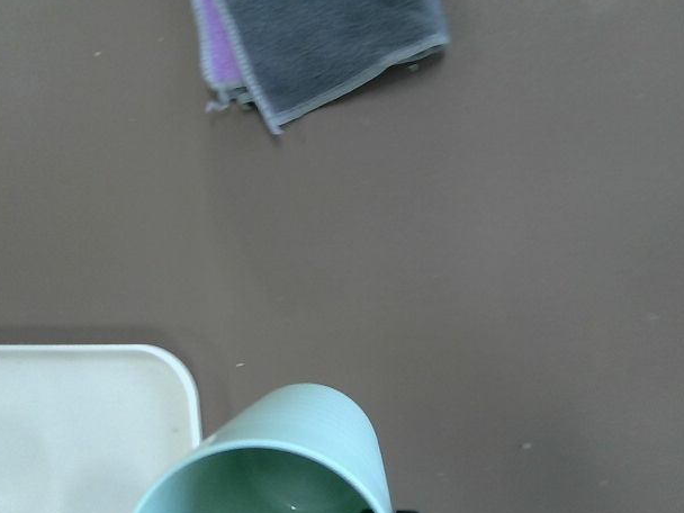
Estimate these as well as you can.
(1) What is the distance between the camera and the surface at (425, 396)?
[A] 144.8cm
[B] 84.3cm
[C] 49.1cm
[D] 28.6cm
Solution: D
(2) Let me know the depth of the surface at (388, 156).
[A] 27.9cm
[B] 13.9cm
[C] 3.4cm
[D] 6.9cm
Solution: A
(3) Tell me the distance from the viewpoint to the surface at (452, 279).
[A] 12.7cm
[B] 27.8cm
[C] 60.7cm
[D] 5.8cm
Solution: B
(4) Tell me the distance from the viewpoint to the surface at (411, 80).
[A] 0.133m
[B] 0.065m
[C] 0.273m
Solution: C
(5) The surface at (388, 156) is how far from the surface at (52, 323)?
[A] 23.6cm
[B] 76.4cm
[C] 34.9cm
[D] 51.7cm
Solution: A
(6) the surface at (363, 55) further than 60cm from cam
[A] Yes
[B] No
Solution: B
